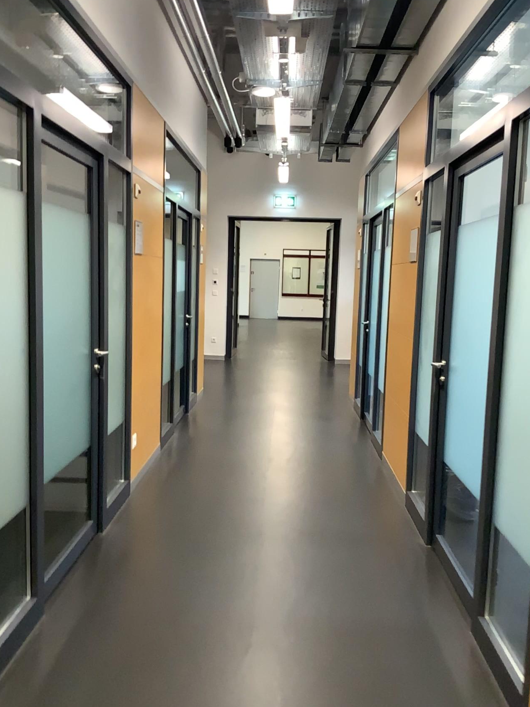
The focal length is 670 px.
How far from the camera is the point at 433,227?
12.5ft

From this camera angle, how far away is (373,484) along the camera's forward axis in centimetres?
472

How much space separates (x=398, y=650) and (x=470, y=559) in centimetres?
47

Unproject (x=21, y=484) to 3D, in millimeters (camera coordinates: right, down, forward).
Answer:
(-919, 494, 2538)

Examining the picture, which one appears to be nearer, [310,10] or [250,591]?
[250,591]

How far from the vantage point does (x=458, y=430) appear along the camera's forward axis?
3.21 meters

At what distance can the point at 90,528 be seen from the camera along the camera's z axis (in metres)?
3.59

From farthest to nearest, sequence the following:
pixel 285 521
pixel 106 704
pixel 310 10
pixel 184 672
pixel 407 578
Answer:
pixel 310 10 > pixel 285 521 > pixel 407 578 > pixel 184 672 > pixel 106 704

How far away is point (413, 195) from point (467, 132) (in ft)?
3.55

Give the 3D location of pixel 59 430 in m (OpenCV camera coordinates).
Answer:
(-0.96, 0.36, 3.13)

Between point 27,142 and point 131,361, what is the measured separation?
211 cm

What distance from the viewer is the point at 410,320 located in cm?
431

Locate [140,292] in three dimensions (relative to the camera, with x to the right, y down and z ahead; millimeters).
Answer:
(-822, -402, 4438)

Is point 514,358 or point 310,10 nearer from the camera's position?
point 514,358

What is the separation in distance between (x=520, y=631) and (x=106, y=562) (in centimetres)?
200

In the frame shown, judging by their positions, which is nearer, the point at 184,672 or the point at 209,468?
the point at 184,672

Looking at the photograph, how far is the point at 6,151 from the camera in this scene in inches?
88.3

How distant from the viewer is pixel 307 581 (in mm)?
3207

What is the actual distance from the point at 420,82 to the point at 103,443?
9.36 ft

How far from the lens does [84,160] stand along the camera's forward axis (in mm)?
3288

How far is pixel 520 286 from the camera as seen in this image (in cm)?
248

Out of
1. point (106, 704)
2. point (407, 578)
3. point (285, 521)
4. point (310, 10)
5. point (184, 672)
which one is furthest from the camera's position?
point (310, 10)

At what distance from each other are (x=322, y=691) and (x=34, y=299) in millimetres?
1762
